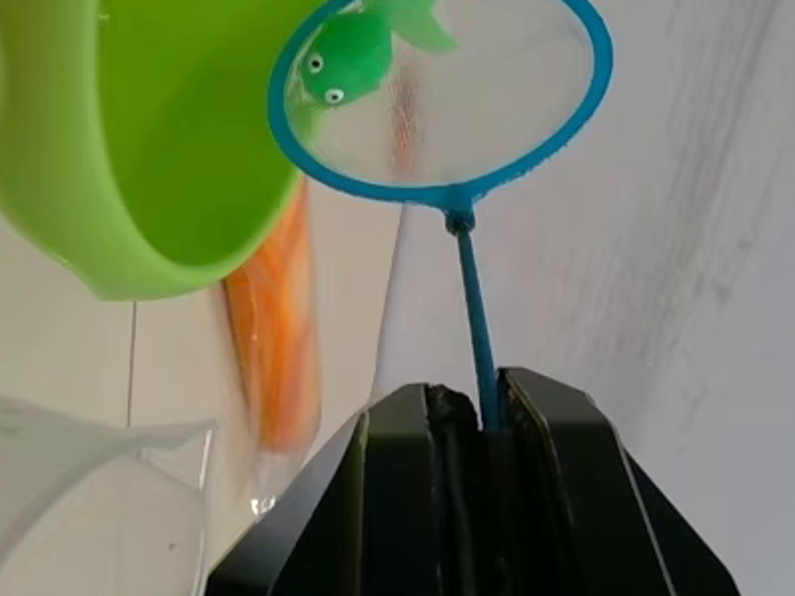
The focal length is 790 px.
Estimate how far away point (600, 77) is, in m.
0.175
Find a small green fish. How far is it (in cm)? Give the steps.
Location: (348, 59)
Endpoints: (341, 12), (454, 47)
Span in pixels = sqrt((454 - 341)**2 + (47 - 12)**2) = 118 px
Physical span ~ 2.9 cm
Distance = focal length * physical span / span in pixels = 790 * 2.9 / 118 = 19.4 cm
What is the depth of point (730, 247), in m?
0.642
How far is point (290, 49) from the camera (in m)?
0.187
